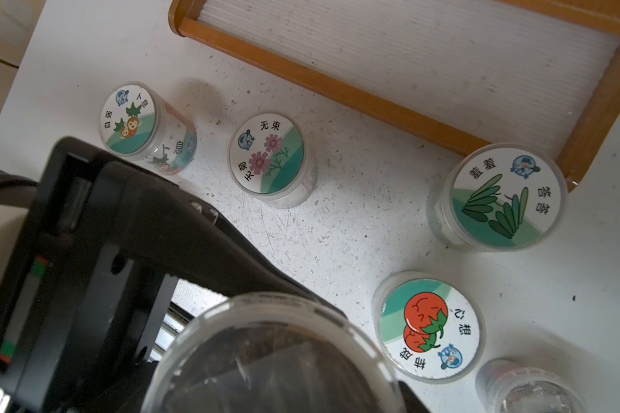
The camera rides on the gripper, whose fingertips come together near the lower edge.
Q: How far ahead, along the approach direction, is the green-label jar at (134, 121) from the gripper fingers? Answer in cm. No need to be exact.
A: 30 centimeters.
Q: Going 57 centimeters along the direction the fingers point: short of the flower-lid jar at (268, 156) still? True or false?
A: False.
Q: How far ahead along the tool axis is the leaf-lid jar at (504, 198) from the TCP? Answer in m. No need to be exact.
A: 0.17 meters.
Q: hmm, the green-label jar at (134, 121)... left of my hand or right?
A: Left.
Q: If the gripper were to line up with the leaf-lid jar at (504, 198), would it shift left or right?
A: Right.
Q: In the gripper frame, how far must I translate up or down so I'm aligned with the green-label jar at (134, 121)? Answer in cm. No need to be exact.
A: Up 4 centimeters.
